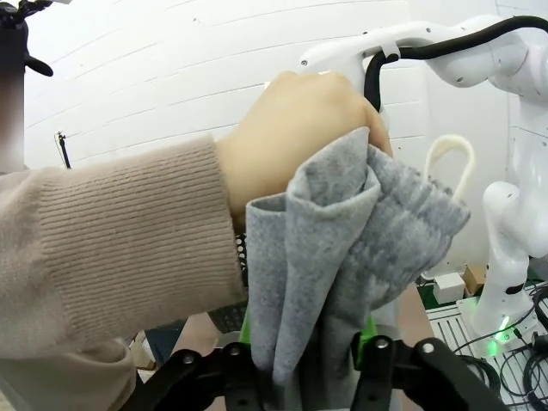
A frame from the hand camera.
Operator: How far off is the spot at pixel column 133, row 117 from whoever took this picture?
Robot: Roughly 178.2 cm.
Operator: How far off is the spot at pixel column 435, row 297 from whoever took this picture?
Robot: Roughly 153.8 cm.
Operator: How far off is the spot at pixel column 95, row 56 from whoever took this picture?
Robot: Roughly 166.0 cm.
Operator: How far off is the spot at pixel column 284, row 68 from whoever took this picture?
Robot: Roughly 162.8 cm.
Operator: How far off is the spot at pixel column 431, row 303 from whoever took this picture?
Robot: Roughly 152.3 cm.
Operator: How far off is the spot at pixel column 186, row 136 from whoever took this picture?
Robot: Roughly 178.7 cm.
